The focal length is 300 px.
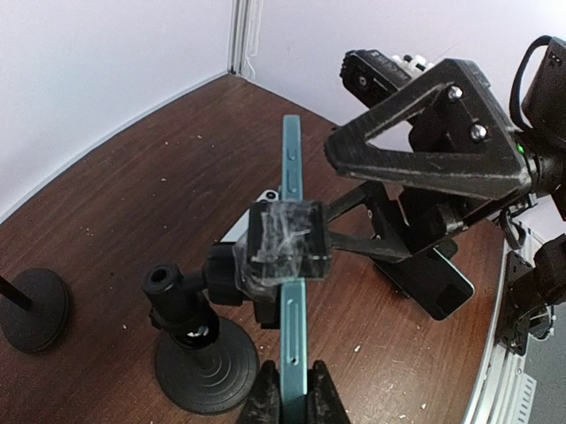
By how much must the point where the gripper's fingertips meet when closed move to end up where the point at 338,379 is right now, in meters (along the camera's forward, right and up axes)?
(0.208, 0.052, -0.126)

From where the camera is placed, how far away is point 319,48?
550 millimetres

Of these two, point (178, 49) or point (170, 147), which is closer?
point (170, 147)

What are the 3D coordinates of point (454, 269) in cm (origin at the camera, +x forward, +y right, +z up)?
(31.5, 19.4, -5.8)

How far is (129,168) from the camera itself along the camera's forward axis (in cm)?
42.3

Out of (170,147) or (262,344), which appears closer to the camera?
(262,344)

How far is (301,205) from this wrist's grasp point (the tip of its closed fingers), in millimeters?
58

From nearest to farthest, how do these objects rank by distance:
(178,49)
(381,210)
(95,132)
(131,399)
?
(381,210) < (131,399) < (95,132) < (178,49)

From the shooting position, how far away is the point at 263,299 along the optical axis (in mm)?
93

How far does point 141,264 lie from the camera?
13.32 inches

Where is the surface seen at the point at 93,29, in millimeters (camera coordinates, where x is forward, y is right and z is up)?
(327, -309, 300)

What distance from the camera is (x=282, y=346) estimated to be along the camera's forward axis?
0.258 feet

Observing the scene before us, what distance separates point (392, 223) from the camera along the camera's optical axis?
0.207m

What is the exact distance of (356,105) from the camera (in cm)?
59.6

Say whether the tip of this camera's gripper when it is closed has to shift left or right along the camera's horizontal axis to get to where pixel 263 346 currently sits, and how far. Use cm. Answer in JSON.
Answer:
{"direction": "left", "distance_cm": 3.1}

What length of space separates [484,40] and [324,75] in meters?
0.339

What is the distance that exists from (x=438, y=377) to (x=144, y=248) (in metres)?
0.414

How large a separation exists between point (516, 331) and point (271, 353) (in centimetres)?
37.7

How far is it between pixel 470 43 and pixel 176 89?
23.11 inches

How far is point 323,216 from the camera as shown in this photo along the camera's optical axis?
0.090m

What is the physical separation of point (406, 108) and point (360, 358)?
298 mm

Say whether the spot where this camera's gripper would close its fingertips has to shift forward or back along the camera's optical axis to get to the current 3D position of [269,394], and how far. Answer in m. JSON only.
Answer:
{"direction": "back", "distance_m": 0.022}

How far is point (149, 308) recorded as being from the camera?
12.16 inches

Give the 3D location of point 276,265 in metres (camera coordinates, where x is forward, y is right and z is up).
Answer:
(0.083, -0.004, -0.012)

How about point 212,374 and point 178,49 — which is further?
point 178,49

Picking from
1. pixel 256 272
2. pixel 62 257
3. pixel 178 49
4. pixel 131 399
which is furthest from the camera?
pixel 178 49

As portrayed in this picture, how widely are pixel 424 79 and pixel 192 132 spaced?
45.9 cm
